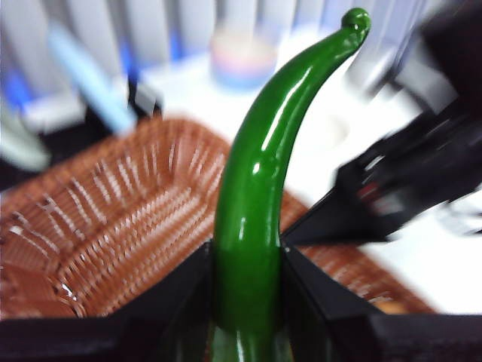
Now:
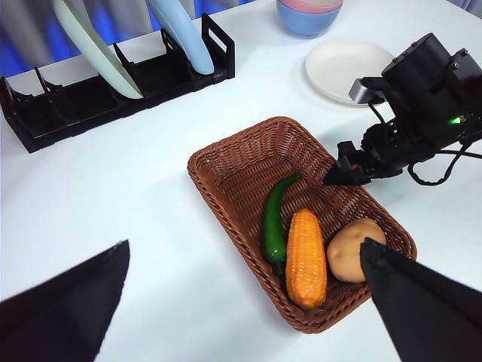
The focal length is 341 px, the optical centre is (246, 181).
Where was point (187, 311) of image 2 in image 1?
out of view
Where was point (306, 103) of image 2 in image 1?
hidden
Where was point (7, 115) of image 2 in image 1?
out of view
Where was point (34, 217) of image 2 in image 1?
out of view
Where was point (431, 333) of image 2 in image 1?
on the gripper
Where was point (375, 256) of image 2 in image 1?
on the gripper
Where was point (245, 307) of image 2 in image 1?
out of view
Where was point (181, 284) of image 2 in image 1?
out of view
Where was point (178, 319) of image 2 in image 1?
out of view
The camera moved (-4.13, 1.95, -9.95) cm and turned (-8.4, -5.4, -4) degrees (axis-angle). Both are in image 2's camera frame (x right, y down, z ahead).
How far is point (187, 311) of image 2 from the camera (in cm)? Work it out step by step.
Match in image 1: out of view, so can't triangulate
Depth by eye ≈ 43.9 cm
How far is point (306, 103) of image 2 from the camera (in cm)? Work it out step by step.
Match in image 1: hidden, so can't triangulate
Depth by eye ≈ 67.7 cm
